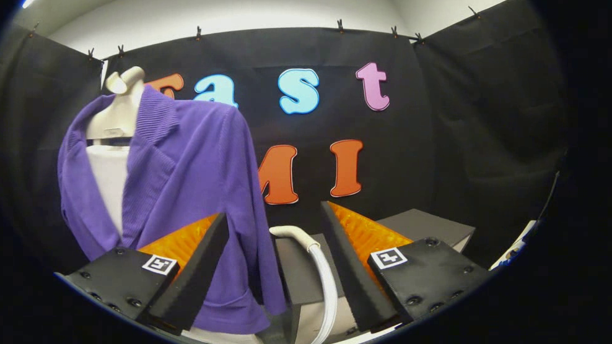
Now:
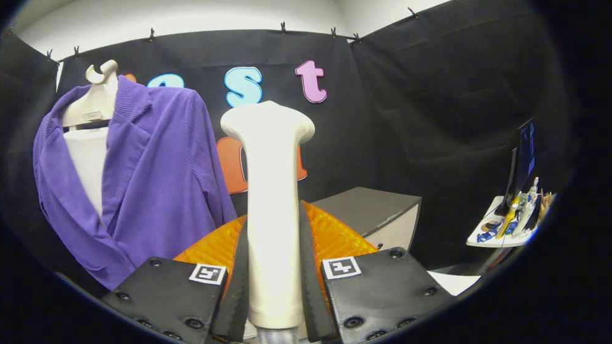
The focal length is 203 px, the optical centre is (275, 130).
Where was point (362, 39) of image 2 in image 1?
[424, 40]
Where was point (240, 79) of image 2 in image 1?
[295, 82]
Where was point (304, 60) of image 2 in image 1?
[365, 62]
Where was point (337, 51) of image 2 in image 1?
[400, 52]
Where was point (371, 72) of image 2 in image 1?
[434, 76]
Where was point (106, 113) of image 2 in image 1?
[129, 131]
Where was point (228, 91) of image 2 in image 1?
[282, 95]
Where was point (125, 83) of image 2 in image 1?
[149, 96]
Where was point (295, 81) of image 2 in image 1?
[355, 86]
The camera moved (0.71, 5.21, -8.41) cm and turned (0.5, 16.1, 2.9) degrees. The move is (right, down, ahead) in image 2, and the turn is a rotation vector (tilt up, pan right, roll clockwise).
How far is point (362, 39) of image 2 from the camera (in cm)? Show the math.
Same point in image 1: (424, 40)
Lens distortion: too large to triangulate
Depth ≈ 134.2 cm
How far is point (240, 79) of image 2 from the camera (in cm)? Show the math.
Same point in image 1: (295, 82)
Lens distortion: too large to triangulate
Depth ≈ 105.6 cm
